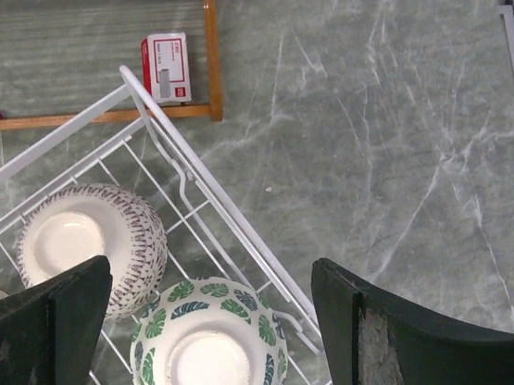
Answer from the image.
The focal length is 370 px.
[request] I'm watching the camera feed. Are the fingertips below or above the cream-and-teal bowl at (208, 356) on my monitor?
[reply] Above
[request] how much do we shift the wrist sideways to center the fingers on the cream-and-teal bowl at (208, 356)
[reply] Left 0.7 centimeters
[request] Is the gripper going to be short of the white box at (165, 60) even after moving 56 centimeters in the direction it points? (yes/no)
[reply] No
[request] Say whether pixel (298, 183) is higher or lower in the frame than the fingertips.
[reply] Higher
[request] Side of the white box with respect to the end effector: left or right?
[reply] Left
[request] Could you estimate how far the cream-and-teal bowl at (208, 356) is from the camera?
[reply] 23.4 centimeters
